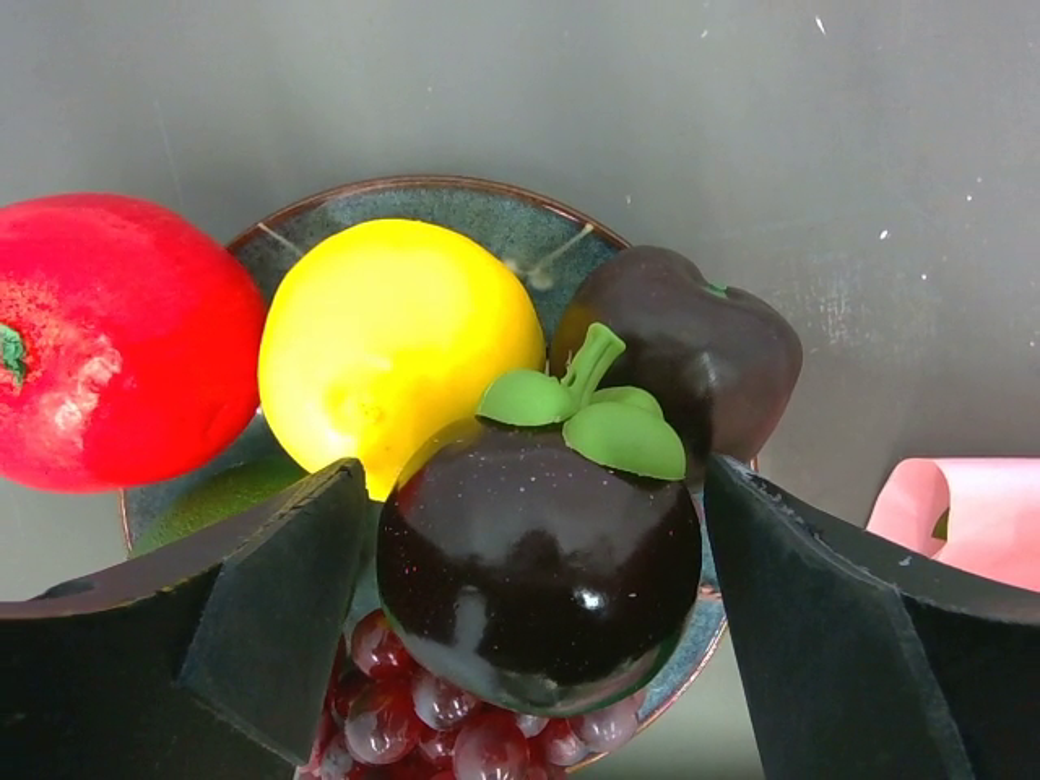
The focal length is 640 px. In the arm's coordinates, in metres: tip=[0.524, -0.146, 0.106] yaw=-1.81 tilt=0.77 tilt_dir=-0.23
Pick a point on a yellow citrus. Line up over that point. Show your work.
Yellow citrus: pixel (398, 317)
Spot straight below the gripper: (532, 472)
Error right in the image ~ -0.030 m
Error up in the image ~ 0.036 m
Image right, in the arm's axes = (cos(yaw), sin(yaw)) = (cos(-1.81), sin(-1.81)) = (-0.237, -0.972)
Image up, in the arm's axes = (-sin(yaw), cos(yaw)) = (0.972, -0.237)
Move = error right * image right + error up * image up = -0.030 * (-0.237, -0.972) + 0.036 * (0.972, -0.237) = (0.042, 0.021) m
Goal = tip + move = (0.524, -0.146) + (0.042, 0.021) = (0.566, -0.125) m
Distance to move = sqrt(0.042**2 + 0.021**2) = 0.047 m
Lined up already (within 0.02 m)? 0.047 >= 0.02, so no
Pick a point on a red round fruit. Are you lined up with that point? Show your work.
Red round fruit: pixel (132, 317)
Spot straight below the gripper: (532, 472)
Error right in the image ~ -0.089 m
Error up in the image ~ 0.037 m
Image right, in the arm's axes = (cos(yaw), sin(yaw)) = (cos(-1.81), sin(-1.81)) = (-0.237, -0.972)
Image up, in the arm's axes = (-sin(yaw), cos(yaw)) = (0.972, -0.237)
Move = error right * image right + error up * image up = -0.089 * (-0.237, -0.972) + 0.037 * (0.972, -0.237) = (0.057, 0.078) m
Goal = tip + move = (0.524, -0.146) + (0.057, 0.078) = (0.581, -0.068) m
Distance to move = sqrt(0.057**2 + 0.078**2) = 0.097 m
Lined up (within 0.02 m)? 0.097 >= 0.02, so no
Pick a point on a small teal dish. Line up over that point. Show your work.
Small teal dish: pixel (546, 242)
Spot straight below the gripper: (532, 472)
Error right in the image ~ 0.003 m
Error up in the image ~ 0.059 m
Image right, in the arm's axes = (cos(yaw), sin(yaw)) = (cos(-1.81), sin(-1.81)) = (-0.237, -0.972)
Image up, in the arm's axes = (-sin(yaw), cos(yaw)) = (0.972, -0.237)
Move = error right * image right + error up * image up = 0.003 * (-0.237, -0.972) + 0.059 * (0.972, -0.237) = (0.057, -0.017) m
Goal = tip + move = (0.524, -0.146) + (0.057, -0.017) = (0.581, -0.163) m
Distance to move = sqrt(0.057**2 + (-0.017)**2) = 0.059 m
Lined up already (within 0.02 m)? 0.059 >= 0.02, so no
